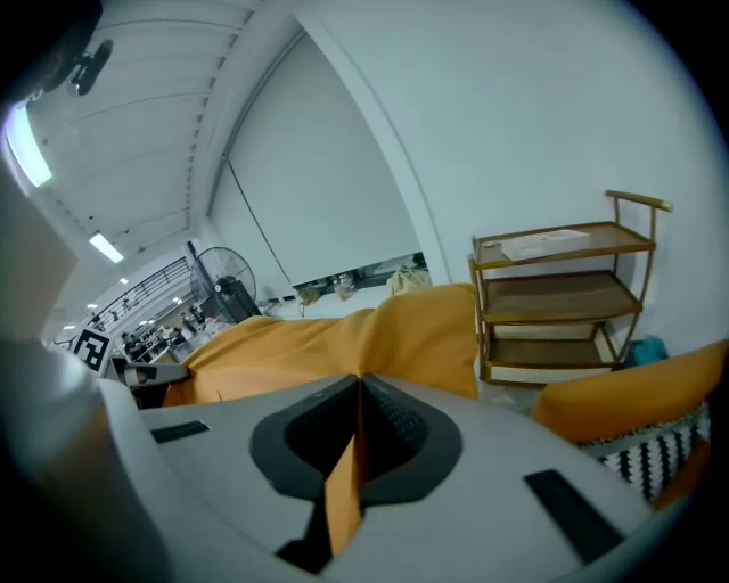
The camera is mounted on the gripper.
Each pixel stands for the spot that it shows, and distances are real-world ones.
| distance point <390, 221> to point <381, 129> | 53.5 cm |
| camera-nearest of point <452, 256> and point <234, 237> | Point <452, 256> |
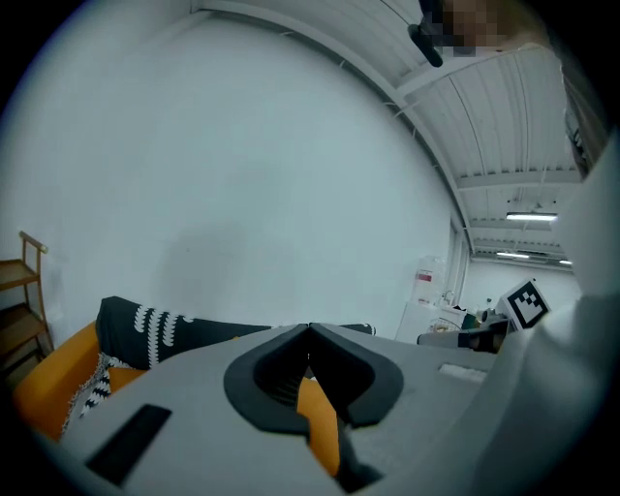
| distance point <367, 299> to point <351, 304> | 16.0 cm |
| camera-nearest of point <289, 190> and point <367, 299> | Point <289, 190> |
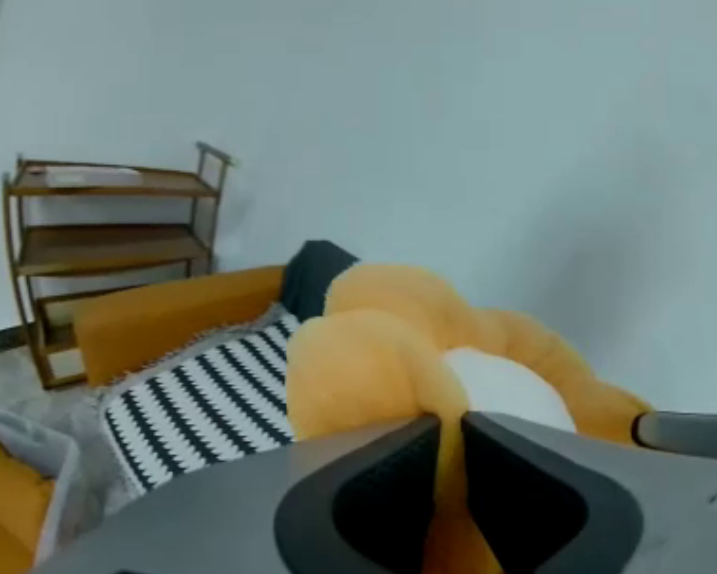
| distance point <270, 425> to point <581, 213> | 87.3 cm |
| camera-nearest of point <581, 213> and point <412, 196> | Point <581, 213> |
